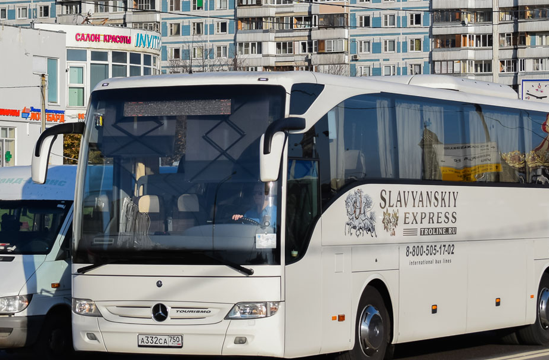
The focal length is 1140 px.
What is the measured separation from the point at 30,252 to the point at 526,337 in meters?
6.57

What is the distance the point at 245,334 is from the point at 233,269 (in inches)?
23.1

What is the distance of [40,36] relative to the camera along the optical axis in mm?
64867

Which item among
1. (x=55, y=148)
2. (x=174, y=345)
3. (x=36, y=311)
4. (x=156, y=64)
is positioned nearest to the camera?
(x=174, y=345)

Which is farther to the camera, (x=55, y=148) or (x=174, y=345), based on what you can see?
(x=55, y=148)

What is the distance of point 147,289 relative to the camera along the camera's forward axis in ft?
34.9

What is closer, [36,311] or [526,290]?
[36,311]

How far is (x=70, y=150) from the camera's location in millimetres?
72229

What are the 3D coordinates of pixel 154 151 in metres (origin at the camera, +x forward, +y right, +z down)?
(10.77, -1.13, -0.26)

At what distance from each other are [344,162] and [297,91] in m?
1.01

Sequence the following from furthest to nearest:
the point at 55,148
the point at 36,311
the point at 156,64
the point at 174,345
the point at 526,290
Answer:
the point at 156,64 → the point at 55,148 → the point at 526,290 → the point at 36,311 → the point at 174,345

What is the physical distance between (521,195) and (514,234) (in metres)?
0.57

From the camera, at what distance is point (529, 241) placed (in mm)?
14935

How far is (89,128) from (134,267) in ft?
5.00

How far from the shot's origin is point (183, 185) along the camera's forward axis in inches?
414

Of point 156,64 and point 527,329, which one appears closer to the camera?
point 527,329

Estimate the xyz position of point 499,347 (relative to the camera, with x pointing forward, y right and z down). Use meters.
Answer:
(14.98, 2.95, 2.19)

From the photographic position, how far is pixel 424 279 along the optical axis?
1274cm

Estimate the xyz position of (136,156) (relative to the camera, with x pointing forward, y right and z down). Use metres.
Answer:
(10.82, -1.30, -0.23)

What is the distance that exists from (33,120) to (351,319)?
181 ft

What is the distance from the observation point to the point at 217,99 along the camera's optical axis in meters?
10.9

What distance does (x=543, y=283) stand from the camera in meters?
15.4

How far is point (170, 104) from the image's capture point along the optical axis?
11.0 metres
